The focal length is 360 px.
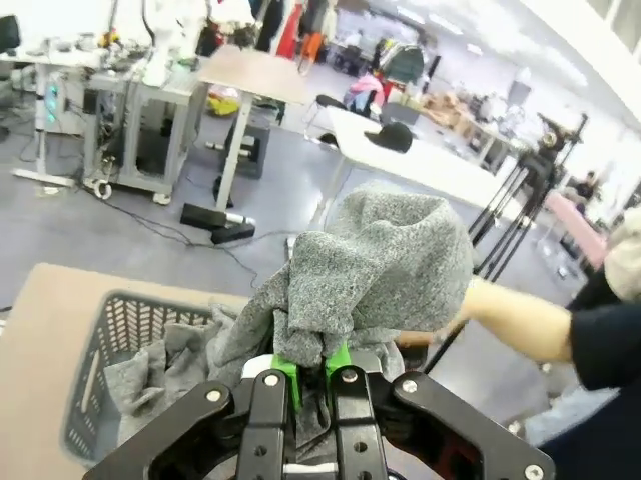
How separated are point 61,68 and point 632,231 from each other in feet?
13.385

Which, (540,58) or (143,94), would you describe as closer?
(143,94)

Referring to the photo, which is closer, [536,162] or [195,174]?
[536,162]

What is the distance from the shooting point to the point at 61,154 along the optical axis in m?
2.049

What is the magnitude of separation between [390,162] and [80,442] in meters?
1.451

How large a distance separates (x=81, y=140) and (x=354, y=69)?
15.010ft

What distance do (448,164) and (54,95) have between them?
2.716 meters

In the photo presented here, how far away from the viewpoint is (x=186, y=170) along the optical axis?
2468 mm

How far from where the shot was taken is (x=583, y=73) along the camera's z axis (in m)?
4.011

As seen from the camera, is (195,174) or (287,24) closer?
(195,174)

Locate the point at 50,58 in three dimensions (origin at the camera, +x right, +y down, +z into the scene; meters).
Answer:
(-1.426, -1.017, 1.342)

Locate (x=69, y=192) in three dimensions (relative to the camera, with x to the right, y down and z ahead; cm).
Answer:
(-154.8, -36.1, 186.0)

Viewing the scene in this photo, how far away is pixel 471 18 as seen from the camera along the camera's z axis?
4.347 metres

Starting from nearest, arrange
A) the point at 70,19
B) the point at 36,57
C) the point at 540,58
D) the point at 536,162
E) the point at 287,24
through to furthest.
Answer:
the point at 536,162
the point at 36,57
the point at 70,19
the point at 287,24
the point at 540,58

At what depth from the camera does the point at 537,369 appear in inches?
87.76

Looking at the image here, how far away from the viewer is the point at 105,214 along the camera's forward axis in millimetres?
1867

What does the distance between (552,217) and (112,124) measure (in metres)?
5.699

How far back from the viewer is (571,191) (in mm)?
4706

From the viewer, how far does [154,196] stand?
2.069 m

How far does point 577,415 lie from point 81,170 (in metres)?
3.188

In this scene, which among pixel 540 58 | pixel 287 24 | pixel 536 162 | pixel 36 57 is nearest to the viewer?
pixel 536 162

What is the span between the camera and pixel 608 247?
2071mm

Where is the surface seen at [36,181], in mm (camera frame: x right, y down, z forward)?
(-1816, -444, 1799)
